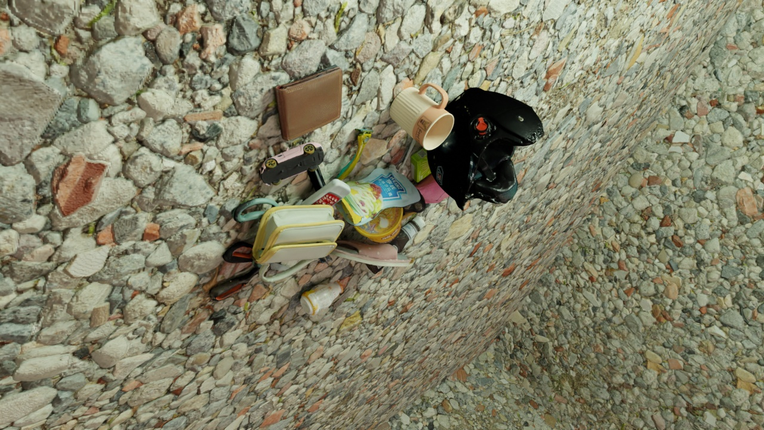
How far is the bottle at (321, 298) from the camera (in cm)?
138.1
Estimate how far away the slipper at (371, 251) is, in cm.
133.8
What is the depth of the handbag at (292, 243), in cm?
107.2
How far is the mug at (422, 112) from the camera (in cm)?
108.2
